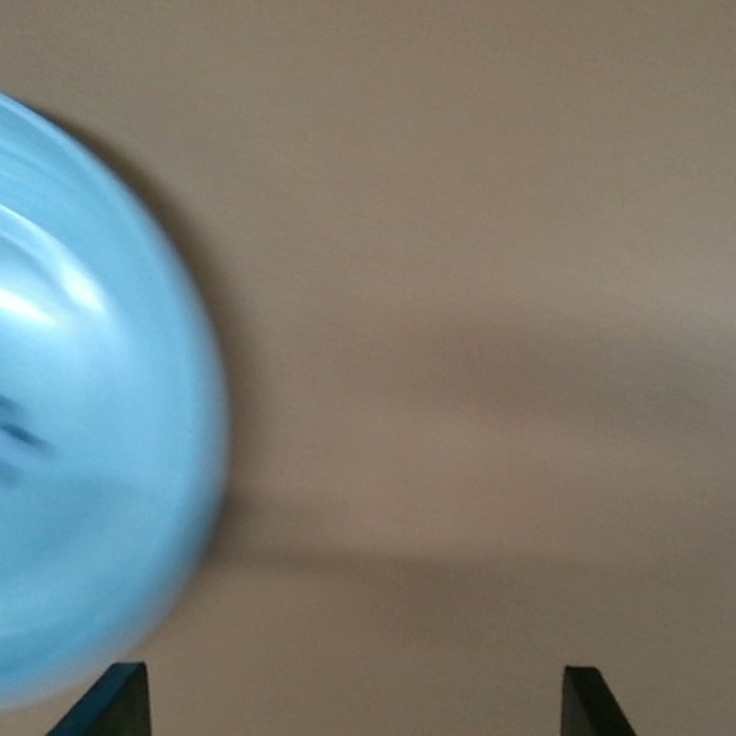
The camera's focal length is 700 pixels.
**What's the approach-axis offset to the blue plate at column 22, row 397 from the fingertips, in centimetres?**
roughly 7.4 centimetres

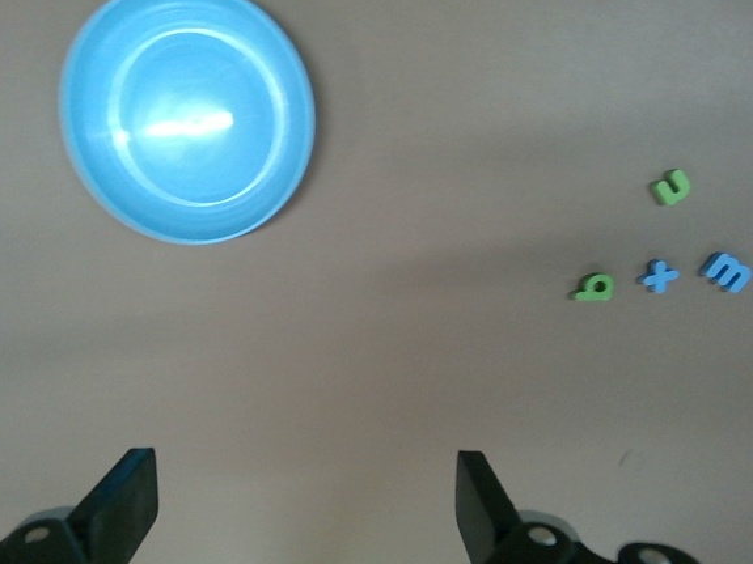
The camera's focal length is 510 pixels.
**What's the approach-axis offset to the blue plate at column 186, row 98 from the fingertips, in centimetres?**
roughly 26.9 centimetres

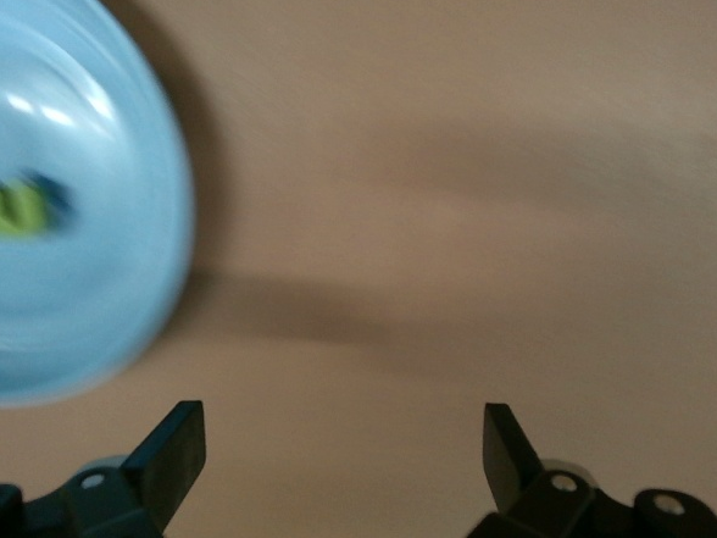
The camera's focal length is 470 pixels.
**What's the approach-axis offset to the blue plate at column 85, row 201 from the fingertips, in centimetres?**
roughly 5.6 centimetres

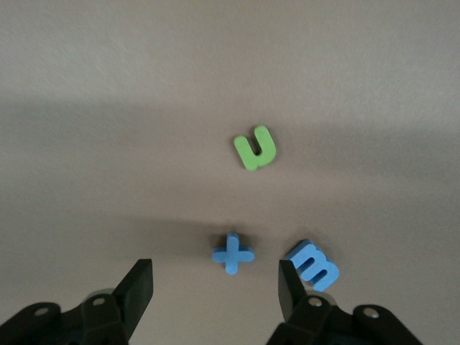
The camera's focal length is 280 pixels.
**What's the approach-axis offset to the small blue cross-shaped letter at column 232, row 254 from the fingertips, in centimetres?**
roughly 3.2 centimetres

